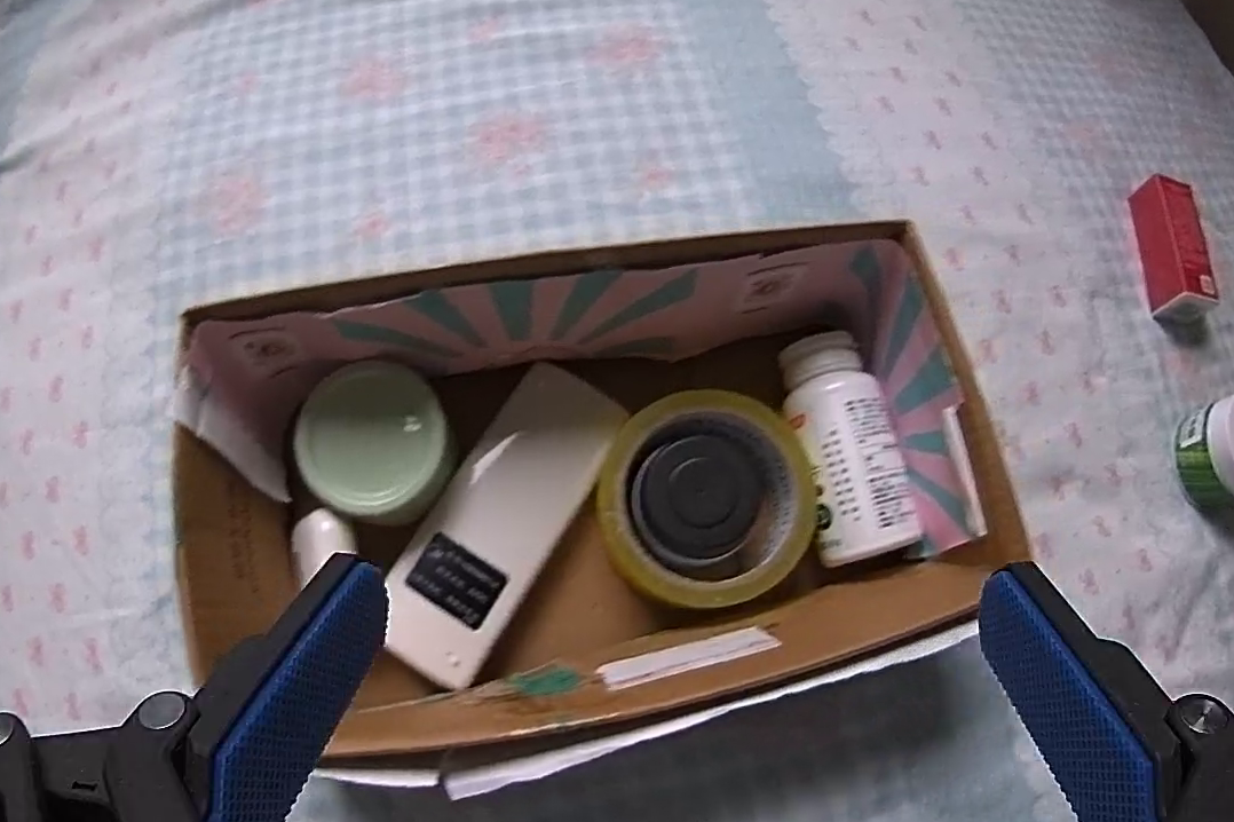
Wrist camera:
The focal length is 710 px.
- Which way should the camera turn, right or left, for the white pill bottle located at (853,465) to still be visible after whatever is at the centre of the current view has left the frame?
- right
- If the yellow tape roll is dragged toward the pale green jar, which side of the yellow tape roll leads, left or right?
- left
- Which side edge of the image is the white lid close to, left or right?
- right
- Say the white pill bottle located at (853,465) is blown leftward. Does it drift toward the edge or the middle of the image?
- the middle
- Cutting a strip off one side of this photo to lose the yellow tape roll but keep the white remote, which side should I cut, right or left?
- right
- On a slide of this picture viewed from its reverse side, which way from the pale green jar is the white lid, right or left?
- left
